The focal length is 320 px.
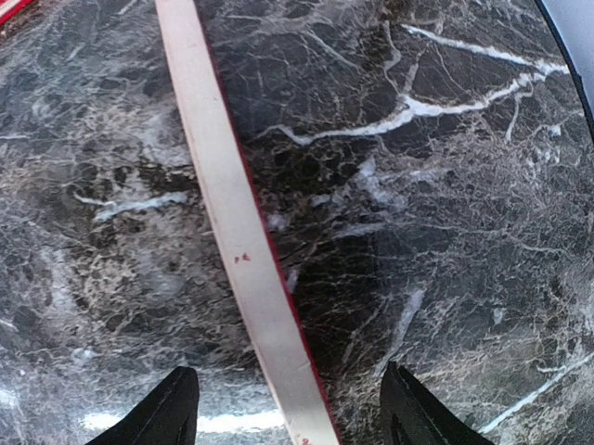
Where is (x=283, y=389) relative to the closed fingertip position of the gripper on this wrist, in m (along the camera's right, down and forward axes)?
(-0.002, 0.011, 0.016)

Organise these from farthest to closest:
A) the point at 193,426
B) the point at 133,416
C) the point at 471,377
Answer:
the point at 471,377, the point at 193,426, the point at 133,416

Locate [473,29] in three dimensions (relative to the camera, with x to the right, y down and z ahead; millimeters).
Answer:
(101, -106, 131)

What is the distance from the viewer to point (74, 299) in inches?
5.00

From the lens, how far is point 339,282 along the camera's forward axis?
125 mm

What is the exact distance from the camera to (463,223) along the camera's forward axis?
0.125 metres

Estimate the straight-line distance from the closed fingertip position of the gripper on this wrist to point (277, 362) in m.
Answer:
0.018

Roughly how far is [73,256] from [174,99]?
8.8 centimetres

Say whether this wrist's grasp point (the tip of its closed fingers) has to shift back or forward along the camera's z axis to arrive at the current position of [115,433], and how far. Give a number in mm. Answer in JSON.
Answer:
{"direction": "back", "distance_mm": 39}

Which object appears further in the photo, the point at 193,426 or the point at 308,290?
the point at 308,290

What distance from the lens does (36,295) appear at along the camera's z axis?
128 millimetres

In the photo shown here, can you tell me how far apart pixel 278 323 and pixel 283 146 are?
0.070m

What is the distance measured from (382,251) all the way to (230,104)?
0.296ft

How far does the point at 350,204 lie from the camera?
0.417 ft

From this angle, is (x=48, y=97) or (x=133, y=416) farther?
(x=48, y=97)

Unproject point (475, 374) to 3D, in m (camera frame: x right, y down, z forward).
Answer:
(0.088, 0.071, 0.121)

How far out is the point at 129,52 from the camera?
0.440ft

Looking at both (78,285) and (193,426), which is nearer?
(193,426)

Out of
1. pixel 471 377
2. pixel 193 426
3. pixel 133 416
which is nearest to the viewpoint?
pixel 133 416

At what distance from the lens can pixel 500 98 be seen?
0.129 m

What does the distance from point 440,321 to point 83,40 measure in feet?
0.778

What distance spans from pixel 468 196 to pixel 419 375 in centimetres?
8.3

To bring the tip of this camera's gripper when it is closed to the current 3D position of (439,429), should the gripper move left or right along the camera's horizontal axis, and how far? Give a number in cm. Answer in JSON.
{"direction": "right", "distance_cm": 3.4}

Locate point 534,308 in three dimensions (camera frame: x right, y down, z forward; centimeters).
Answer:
(12.2, 4.2, 12.2)

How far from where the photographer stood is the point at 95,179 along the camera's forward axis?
130mm

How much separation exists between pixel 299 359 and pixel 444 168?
0.327ft

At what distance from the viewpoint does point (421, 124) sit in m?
0.129
